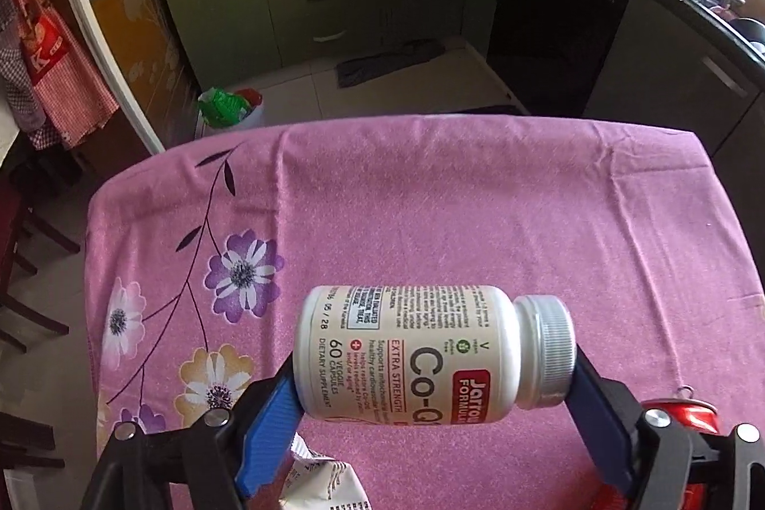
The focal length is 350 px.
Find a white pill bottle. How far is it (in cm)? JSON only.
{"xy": [377, 354], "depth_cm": 9.3}
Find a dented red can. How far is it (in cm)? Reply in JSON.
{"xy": [695, 414], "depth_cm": 13.1}
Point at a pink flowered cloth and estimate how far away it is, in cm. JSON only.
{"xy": [208, 243], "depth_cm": 22.1}
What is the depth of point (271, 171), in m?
0.233
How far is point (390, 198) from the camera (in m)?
0.244
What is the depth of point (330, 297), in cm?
10.4
